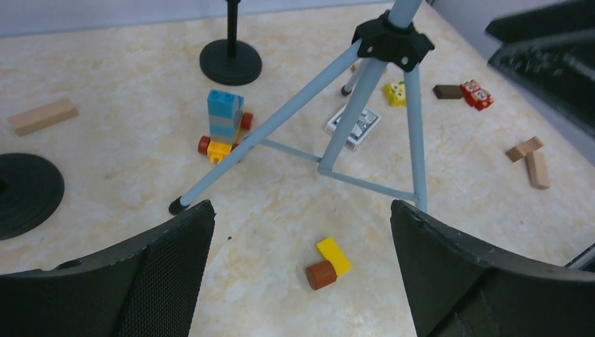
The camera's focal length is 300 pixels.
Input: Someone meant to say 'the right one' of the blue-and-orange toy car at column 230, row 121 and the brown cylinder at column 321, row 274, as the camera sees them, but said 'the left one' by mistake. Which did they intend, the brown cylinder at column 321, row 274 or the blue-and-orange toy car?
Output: the brown cylinder
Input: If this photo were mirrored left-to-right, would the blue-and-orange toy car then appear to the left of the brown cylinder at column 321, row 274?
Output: no
